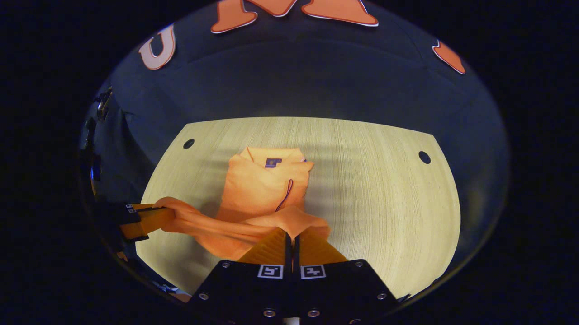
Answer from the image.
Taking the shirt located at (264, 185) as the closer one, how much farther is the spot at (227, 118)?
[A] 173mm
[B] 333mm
A
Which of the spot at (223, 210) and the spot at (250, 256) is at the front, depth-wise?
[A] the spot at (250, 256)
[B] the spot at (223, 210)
A
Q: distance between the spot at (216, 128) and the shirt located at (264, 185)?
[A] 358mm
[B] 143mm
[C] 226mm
A
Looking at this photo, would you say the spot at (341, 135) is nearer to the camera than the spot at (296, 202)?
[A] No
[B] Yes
A
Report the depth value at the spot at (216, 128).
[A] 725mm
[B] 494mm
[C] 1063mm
B
